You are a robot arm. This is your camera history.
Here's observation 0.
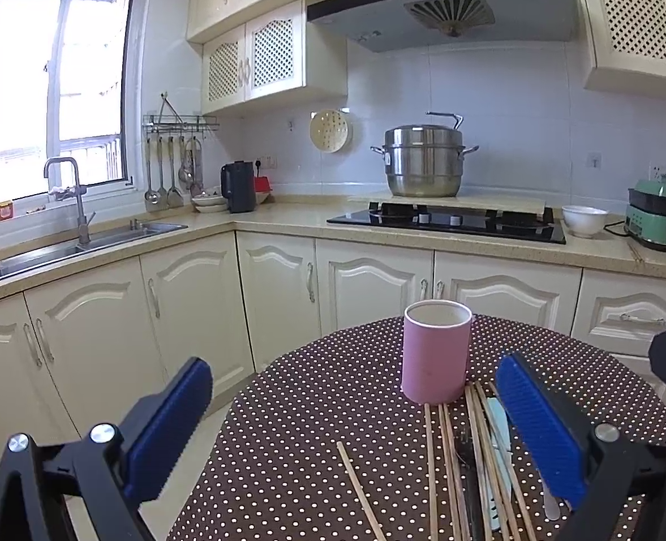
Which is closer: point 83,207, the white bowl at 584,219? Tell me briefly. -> Pretty sure it's the white bowl at 584,219.
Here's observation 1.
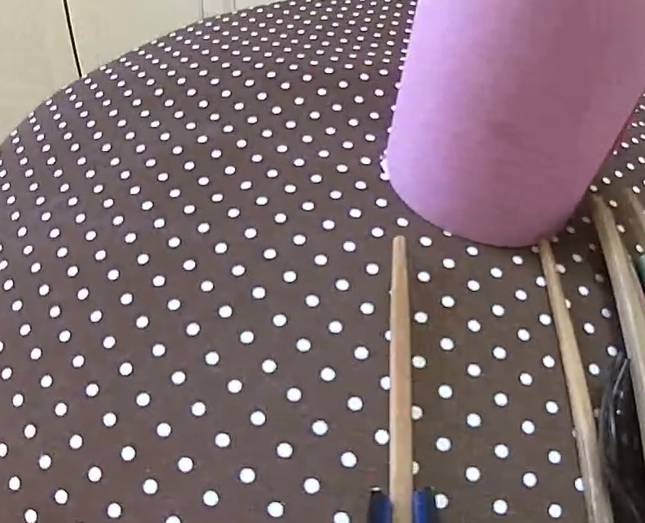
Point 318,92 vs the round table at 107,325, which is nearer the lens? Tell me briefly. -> Going with the round table at 107,325.
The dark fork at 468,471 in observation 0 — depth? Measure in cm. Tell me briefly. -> Roughly 27.6 centimetres.
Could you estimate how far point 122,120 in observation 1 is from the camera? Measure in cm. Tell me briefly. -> Looks like 21.7 centimetres.
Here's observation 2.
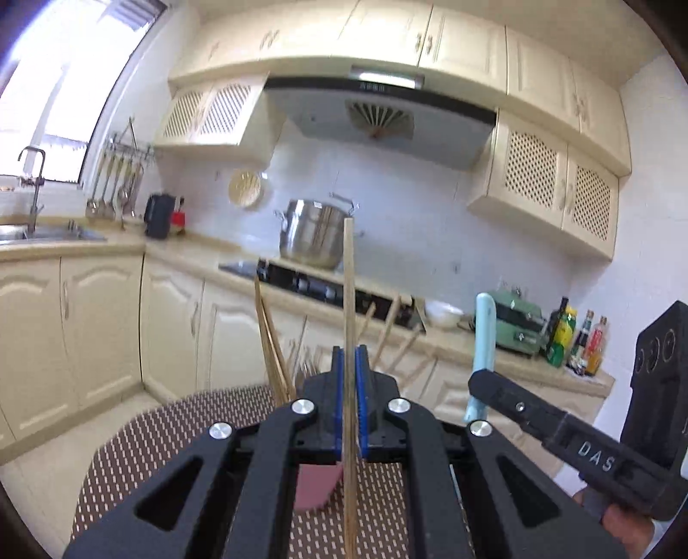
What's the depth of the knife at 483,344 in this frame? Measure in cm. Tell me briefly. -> Roughly 15.2 centimetres from the viewpoint.
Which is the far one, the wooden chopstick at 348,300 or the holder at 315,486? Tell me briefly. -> Probably the holder.
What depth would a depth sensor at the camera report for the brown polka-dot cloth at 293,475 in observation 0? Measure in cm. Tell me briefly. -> Somewhere near 29.6 centimetres.
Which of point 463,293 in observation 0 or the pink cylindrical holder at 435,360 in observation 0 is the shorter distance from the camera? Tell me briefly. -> The pink cylindrical holder at 435,360 in observation 0 is nearer.
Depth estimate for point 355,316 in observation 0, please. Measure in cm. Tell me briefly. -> Somewhere near 113.4 centimetres.
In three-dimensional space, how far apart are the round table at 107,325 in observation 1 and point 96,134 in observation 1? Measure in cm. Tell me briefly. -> Roughly 10.8 centimetres.
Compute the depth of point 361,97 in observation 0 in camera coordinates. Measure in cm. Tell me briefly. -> Maybe 150.9 centimetres.
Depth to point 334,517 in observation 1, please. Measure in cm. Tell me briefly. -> Estimated at 11.4 centimetres.
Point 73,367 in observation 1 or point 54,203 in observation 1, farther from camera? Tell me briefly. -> Point 54,203 in observation 1 is more distant.
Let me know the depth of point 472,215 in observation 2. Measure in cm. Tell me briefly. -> I'd estimate 117.0 centimetres.
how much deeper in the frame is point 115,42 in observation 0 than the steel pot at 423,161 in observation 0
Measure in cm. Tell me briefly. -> Point 115,42 in observation 0 is 18.6 centimetres farther back.
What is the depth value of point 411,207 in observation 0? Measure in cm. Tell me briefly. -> About 111.8 centimetres from the camera.
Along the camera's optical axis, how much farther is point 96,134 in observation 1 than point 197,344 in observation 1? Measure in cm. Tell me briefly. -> 6.7 centimetres, approximately.
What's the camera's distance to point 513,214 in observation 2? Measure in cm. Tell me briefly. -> It's roughly 93.8 centimetres from the lens.
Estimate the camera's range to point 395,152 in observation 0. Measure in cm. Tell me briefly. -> Its depth is about 111.4 centimetres.
